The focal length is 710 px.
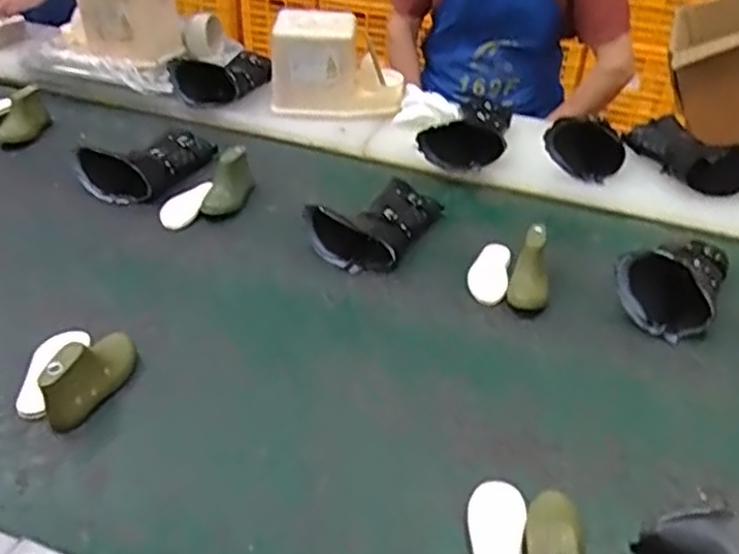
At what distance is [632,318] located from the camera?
964 mm

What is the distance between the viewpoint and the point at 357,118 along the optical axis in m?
1.345

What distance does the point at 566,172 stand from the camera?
3.960 ft

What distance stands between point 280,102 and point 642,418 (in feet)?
2.771

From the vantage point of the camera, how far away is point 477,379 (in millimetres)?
866

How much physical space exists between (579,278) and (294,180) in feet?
1.551

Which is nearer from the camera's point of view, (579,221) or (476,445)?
(476,445)

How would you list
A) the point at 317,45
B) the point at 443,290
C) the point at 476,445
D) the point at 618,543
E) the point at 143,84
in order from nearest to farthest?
the point at 618,543, the point at 476,445, the point at 443,290, the point at 317,45, the point at 143,84

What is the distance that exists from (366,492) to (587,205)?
67.7 cm

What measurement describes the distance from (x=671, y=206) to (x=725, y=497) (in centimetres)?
55.8

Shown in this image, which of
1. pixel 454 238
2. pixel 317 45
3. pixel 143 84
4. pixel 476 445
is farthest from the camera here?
pixel 143 84

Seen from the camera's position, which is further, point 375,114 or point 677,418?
point 375,114

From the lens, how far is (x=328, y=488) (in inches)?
29.64

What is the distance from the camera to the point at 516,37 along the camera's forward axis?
1.510m

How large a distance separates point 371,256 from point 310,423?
29.6 centimetres

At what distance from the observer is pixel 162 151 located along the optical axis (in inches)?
47.23

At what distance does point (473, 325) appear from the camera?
954 mm

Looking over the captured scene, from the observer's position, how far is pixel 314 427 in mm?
804

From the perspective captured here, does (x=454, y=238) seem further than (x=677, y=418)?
Yes

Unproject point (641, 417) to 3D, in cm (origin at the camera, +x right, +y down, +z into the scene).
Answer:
(31.8, 16.3, 83.1)

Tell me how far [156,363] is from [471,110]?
0.716 m

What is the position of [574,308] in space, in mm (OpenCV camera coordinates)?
(284, 44, 988)

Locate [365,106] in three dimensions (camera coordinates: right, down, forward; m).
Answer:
(-0.007, -0.320, 1.342)
